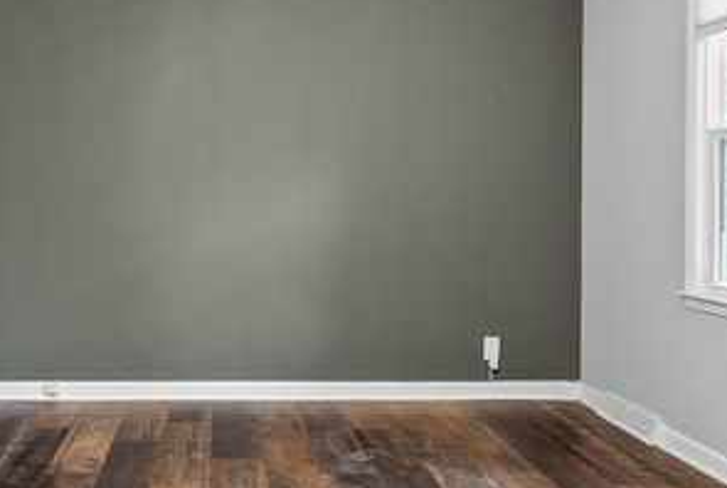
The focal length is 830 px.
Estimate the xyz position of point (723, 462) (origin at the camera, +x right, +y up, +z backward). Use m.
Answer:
(1.41, -0.87, -3.67)

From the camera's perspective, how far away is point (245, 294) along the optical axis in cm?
467

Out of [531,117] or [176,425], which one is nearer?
[176,425]

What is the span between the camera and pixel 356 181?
15.6 ft

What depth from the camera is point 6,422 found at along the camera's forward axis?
4.01 metres

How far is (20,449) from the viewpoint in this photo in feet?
11.8

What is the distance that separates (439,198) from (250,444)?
1828 mm

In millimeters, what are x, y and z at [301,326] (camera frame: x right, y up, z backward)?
(-366, -464, -4728)

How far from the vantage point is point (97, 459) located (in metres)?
3.52

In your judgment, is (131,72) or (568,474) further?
(131,72)

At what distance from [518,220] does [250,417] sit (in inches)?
74.8

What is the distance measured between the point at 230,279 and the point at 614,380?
211cm

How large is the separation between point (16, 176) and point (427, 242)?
2370mm

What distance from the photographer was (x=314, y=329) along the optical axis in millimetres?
4740

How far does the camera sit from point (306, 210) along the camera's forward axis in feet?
15.5

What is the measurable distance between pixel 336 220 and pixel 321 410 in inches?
41.4

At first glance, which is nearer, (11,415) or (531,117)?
(11,415)

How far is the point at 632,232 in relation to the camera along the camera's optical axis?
14.7 feet

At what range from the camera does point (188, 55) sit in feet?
15.0

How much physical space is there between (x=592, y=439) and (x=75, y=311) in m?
2.75

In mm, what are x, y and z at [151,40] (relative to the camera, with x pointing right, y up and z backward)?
(-1205, 1154, -4526)
